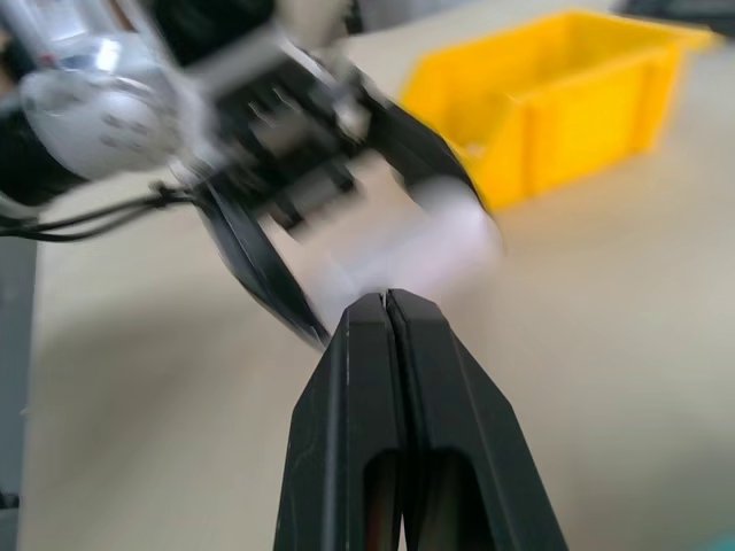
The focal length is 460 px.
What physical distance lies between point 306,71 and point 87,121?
13.2 cm

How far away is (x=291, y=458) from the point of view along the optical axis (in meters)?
0.059

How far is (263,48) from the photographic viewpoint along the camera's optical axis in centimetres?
15.4

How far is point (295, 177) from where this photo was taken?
172 mm

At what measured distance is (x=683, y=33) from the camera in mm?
288

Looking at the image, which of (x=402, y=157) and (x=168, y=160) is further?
(x=168, y=160)

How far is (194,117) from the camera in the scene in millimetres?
163

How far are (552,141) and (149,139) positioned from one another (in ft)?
0.786

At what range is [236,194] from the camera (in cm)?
15.3

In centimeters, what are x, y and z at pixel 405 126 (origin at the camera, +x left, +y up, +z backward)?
(-1.7, 5.4, -16.4)

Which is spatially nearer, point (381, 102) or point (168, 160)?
point (381, 102)

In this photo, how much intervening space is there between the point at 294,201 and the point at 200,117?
0.044 m

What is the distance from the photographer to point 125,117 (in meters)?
0.222

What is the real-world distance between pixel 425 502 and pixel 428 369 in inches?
0.70

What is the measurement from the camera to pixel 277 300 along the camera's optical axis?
129 millimetres

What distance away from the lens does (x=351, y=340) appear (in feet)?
0.233

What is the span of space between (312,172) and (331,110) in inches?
0.96

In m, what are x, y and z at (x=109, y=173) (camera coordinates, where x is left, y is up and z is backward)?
(0.136, 0.055, -0.247)

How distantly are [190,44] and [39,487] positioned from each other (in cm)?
22.5

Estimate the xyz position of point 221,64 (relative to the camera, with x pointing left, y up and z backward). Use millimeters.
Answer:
(47, 71, -153)

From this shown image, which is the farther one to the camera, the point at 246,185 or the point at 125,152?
the point at 125,152
